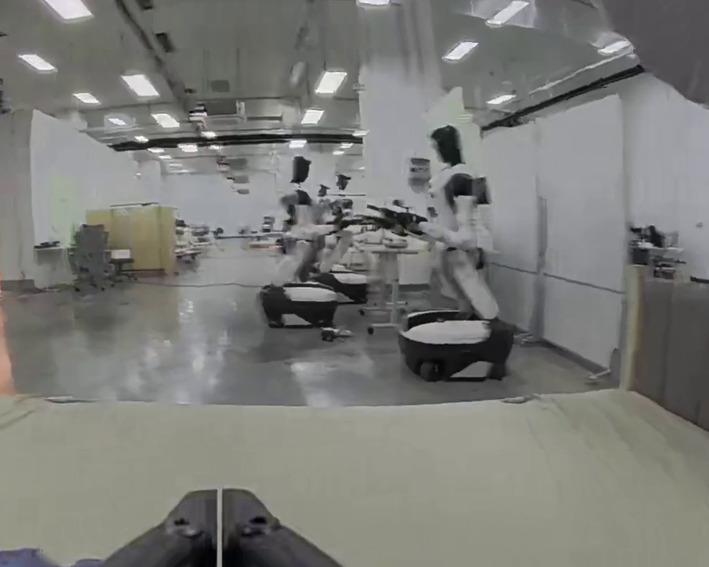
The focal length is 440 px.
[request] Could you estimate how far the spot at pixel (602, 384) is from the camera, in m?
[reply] About 2.634 m.
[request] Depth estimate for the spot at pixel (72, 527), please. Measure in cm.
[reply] That's 53.0 cm.
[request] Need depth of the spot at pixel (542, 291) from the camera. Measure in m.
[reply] Estimated at 3.548 m.
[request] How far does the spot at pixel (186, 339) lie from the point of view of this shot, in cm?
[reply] That's 360.2 cm.
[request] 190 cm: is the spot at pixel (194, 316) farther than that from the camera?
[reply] Yes.
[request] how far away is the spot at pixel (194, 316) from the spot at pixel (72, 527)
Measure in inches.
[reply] The distance is about 163.3 in.
